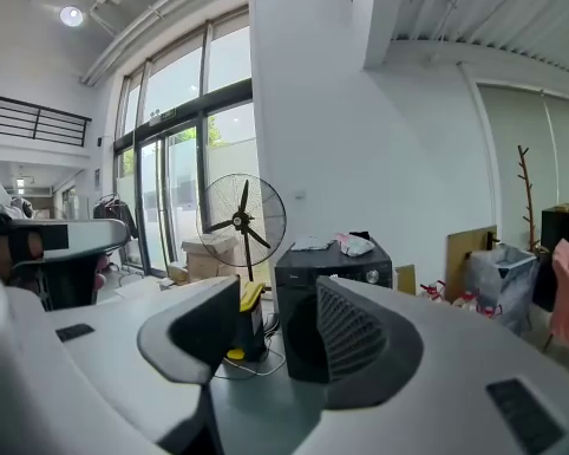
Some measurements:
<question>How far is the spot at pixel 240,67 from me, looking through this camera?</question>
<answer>2.00 m</answer>
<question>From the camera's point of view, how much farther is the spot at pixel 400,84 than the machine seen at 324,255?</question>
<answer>0.17 m</answer>
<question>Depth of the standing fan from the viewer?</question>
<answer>1.61 m</answer>
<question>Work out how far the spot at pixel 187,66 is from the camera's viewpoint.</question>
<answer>2.26 m</answer>
